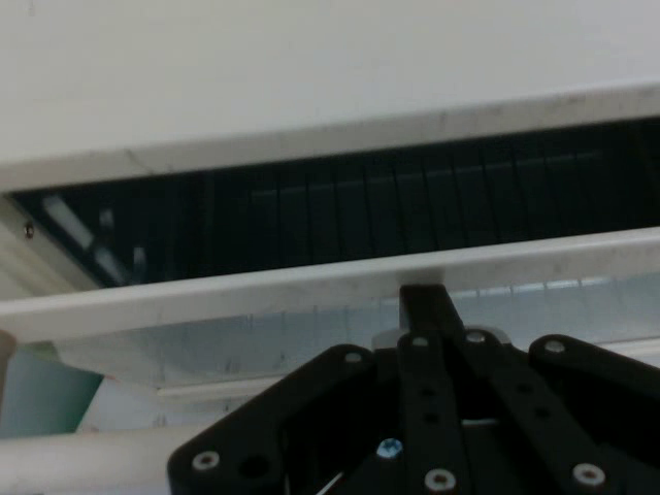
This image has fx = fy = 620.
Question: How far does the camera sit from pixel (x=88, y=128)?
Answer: It's about 0.176 metres away.

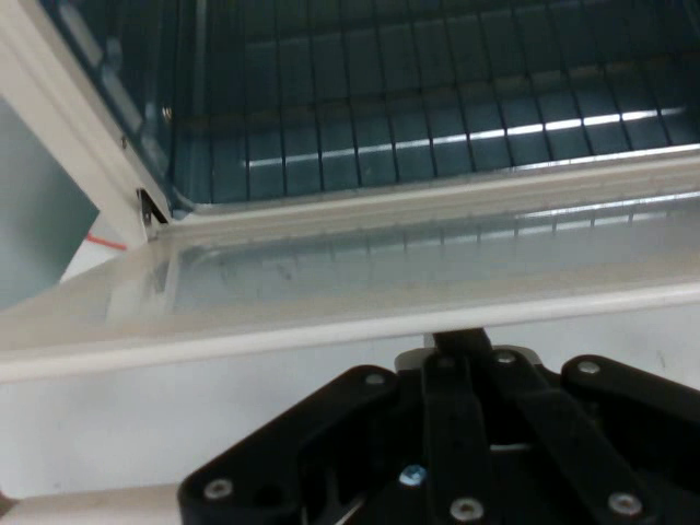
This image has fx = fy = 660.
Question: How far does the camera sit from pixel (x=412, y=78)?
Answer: It's about 0.446 metres away.

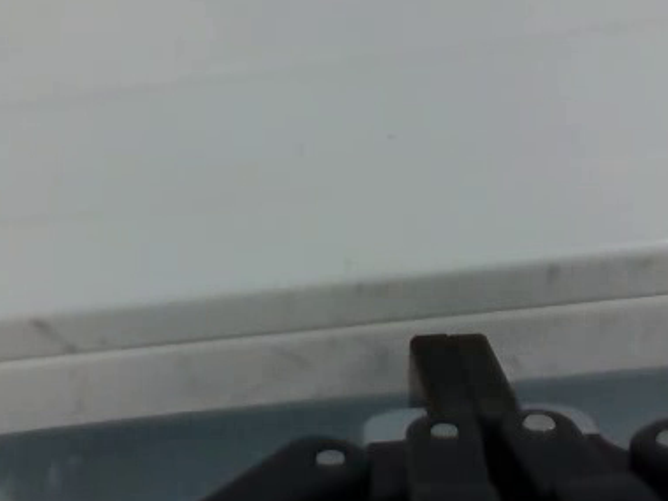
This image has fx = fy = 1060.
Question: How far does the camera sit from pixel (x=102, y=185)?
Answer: It's about 0.198 metres away.

